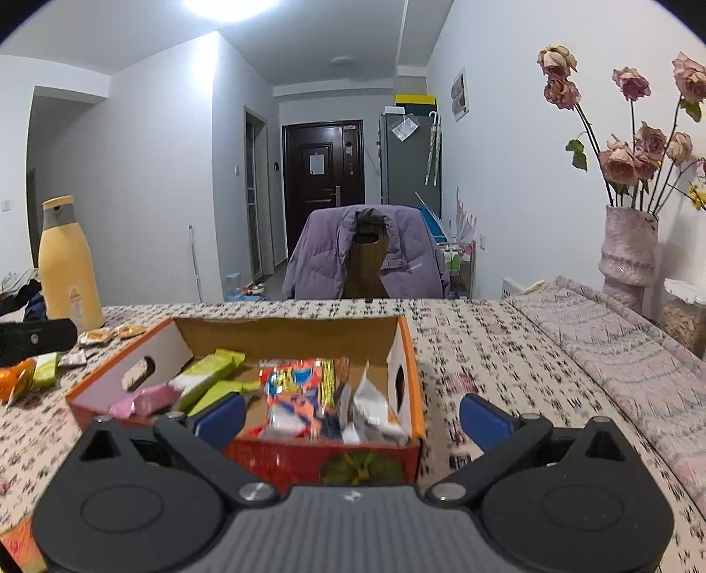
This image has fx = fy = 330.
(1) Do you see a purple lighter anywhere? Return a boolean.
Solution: False
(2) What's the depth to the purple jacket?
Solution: The purple jacket appears at a camera distance of 116.6 centimeters.
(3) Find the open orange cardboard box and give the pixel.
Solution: (x=408, y=353)
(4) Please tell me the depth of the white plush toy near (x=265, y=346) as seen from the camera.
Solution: I can't spot any white plush toy.
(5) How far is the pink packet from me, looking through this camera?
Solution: The depth of the pink packet is 26.6 centimeters.
